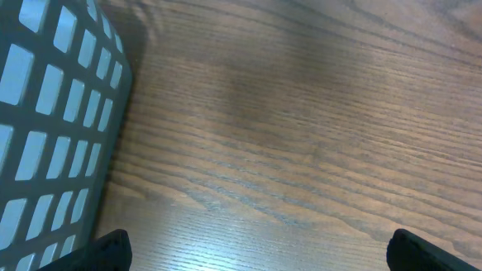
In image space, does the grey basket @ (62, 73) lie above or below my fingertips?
Above
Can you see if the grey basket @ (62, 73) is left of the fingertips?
Yes
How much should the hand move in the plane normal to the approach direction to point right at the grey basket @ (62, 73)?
0.109m to the left, then 0.045m up
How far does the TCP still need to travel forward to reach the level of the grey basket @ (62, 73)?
0.082m
